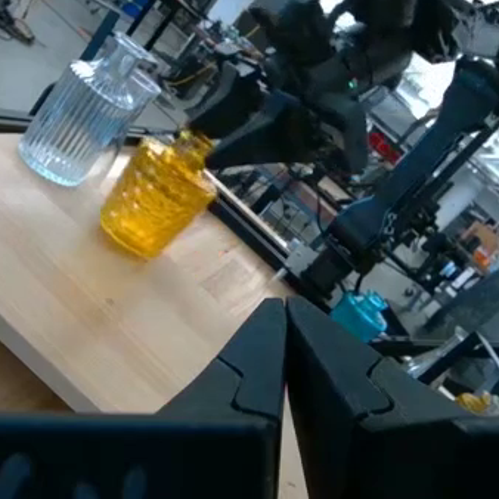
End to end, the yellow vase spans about 4 in.
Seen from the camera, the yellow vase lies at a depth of 14 in.
